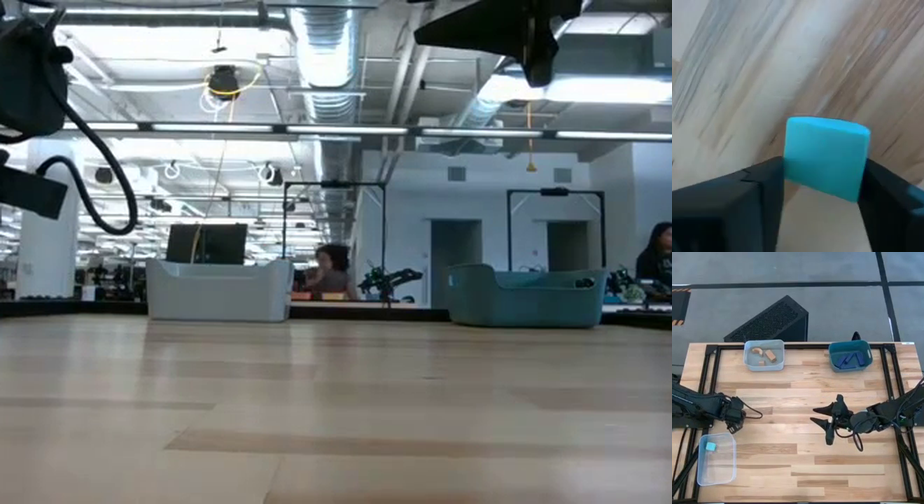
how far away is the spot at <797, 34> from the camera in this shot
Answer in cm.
10.2 centimeters
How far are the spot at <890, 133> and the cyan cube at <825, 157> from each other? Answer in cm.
3.7 centimeters
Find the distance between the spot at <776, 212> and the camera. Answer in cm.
8.0 centimeters
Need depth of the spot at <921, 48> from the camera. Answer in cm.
9.5 centimeters
